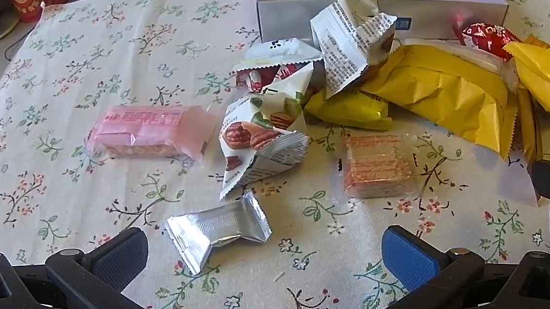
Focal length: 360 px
If one person said the orange biscuit block located at (378, 168) is left of the pink wafer pack and another said the pink wafer pack is left of the orange biscuit block located at (378, 168), which claim would be right, the first claim or the second claim?

The second claim

If the image were rotated 90 degrees clockwise, would the orange biscuit block located at (378, 168) be above or below the silver foil packet located at (193, 233)?

Below

A puck slides from the pink wafer pack horizontally toward the right border of the image. Will it go over the image's central vertical line?

Yes

